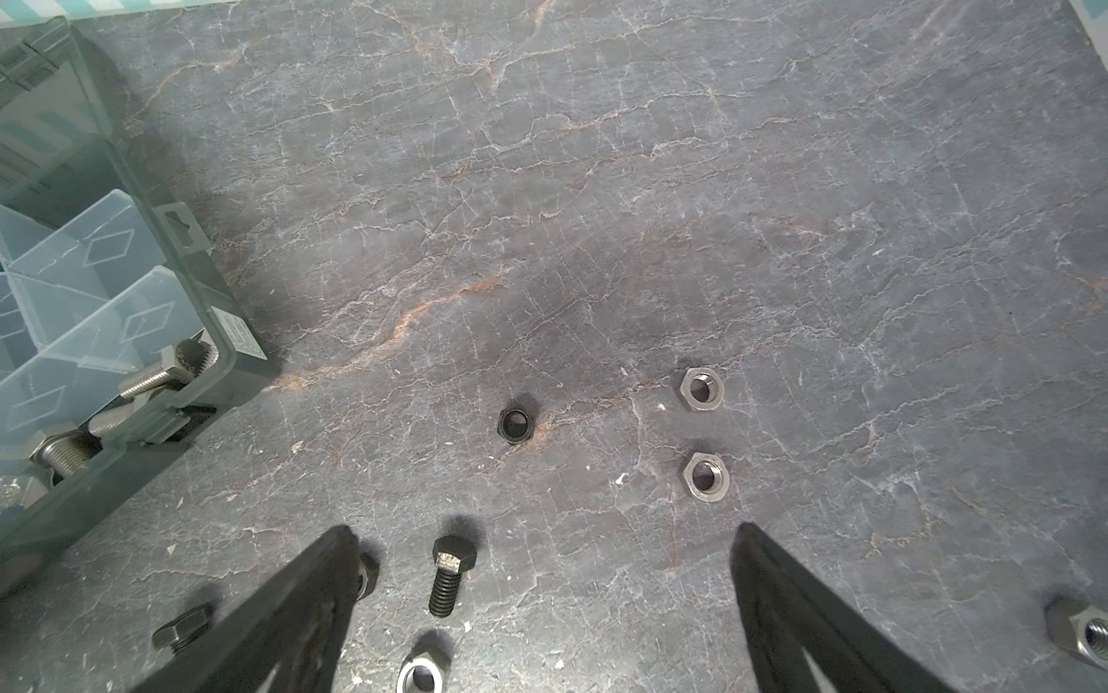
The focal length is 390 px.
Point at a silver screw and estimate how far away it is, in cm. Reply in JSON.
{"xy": [179, 364], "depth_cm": 23.7}
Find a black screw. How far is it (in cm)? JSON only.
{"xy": [456, 552], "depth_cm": 20.6}
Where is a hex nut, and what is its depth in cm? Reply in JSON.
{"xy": [710, 494], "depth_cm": 21.3}
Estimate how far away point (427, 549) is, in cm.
22.5
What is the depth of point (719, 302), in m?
0.25
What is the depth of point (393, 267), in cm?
27.4
